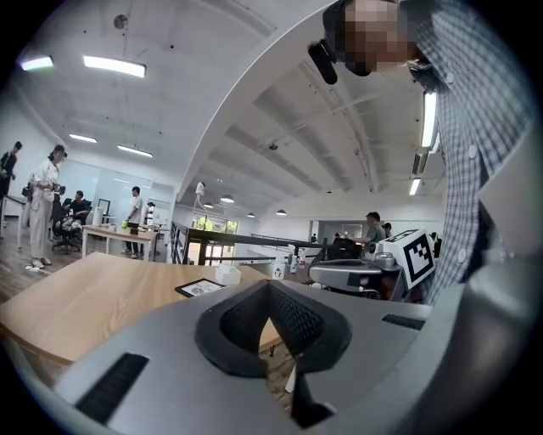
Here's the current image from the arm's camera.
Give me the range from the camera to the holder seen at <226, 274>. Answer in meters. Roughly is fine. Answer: 0.65 meters.
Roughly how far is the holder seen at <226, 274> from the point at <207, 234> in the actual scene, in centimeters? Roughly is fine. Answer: 53 centimeters.
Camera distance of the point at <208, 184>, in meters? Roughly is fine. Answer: 5.99 meters.
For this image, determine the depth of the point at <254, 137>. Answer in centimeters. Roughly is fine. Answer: 328 centimeters.
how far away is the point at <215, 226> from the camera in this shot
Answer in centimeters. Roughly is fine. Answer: 556 centimeters.
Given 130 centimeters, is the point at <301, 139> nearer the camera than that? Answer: No.
